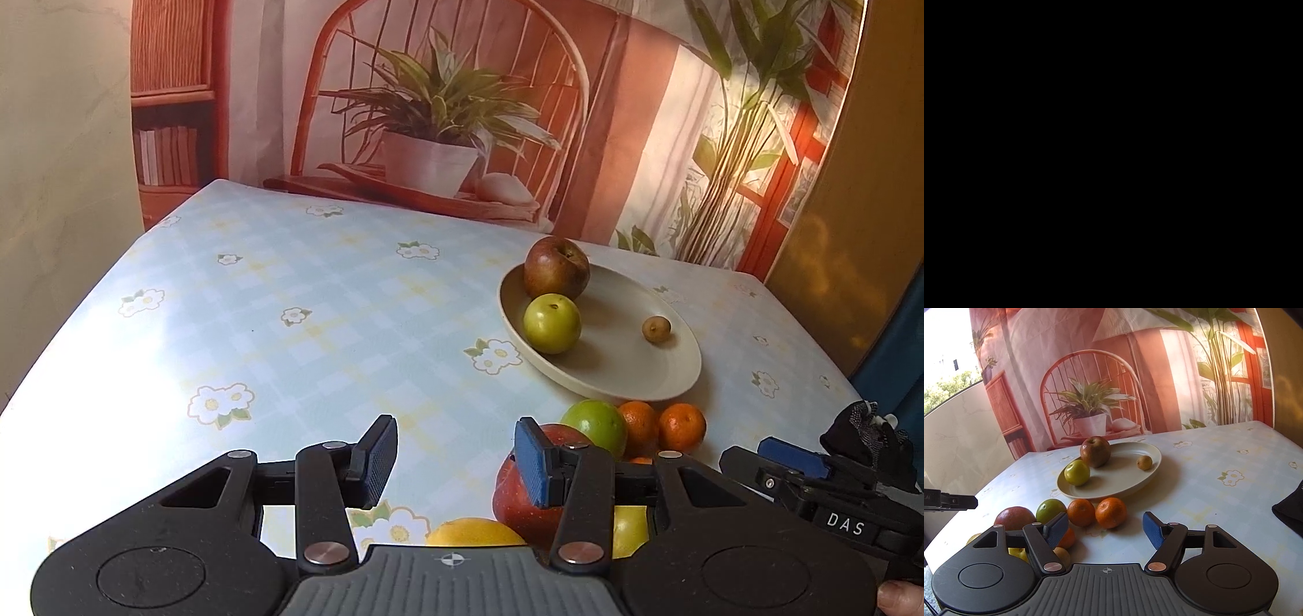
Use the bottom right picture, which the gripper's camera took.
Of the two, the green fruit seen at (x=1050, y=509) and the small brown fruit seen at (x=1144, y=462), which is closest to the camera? the green fruit
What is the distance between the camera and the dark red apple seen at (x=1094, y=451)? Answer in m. roughly 0.344m
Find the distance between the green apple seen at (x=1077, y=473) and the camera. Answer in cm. roughly 30.9cm
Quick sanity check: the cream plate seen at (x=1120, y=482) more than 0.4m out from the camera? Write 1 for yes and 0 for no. 0
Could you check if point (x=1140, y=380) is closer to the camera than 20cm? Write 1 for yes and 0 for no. 0
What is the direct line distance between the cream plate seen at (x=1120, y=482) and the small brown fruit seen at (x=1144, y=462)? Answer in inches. roughly 2.1in
